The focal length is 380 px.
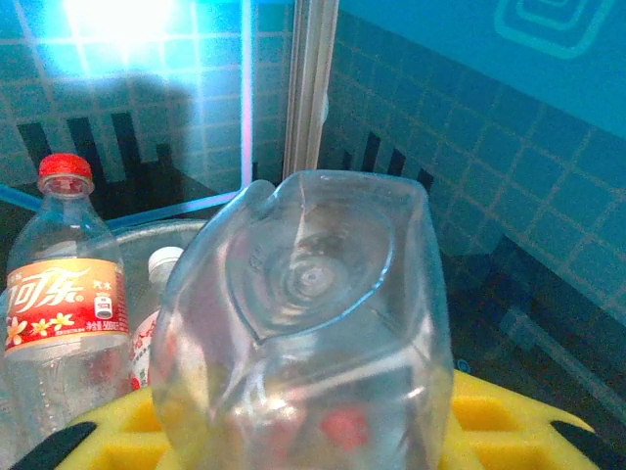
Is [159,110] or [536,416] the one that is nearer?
[536,416]

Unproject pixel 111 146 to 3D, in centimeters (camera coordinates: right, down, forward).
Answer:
(-23.3, -10.6, 43.7)

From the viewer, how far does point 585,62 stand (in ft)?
0.817

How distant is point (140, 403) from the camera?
0.068 m

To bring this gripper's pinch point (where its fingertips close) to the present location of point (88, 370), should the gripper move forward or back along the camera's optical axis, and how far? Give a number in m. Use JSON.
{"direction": "forward", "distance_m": 0.115}

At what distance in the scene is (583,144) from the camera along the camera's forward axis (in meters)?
0.264

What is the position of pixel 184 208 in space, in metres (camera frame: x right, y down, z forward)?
(-0.184, -0.044, 0.541)

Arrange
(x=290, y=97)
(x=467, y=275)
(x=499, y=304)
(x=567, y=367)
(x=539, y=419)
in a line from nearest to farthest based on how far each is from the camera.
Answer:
1. (x=539, y=419)
2. (x=567, y=367)
3. (x=499, y=304)
4. (x=467, y=275)
5. (x=290, y=97)

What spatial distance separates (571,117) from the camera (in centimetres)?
26.5

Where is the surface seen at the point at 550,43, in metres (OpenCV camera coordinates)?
(0.164, -0.136, 0.263)

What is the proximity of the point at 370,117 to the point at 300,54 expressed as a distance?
0.118 m

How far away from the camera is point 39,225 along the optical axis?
22.8 cm

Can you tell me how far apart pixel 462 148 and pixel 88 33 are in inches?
14.50

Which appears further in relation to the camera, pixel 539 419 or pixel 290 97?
pixel 290 97

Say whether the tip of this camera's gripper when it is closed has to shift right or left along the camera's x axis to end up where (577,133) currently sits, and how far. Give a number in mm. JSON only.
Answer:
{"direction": "right", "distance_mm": 183}

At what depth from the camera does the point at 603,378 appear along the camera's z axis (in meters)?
0.297

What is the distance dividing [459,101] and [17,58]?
15.80 inches

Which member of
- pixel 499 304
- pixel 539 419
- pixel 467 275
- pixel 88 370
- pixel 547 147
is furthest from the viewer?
pixel 467 275

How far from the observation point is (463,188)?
0.361 m

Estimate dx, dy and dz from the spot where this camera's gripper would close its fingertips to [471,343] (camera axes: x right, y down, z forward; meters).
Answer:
(0.166, 0.076, 0.313)

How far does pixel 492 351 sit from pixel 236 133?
1.314 ft

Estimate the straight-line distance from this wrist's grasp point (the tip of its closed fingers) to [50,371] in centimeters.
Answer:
18.2

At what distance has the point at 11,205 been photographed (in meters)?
0.418

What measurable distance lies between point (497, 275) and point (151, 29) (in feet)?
1.370

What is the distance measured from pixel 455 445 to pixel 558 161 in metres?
0.290

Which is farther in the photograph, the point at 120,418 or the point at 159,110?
the point at 159,110

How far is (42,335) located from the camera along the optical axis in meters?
0.198
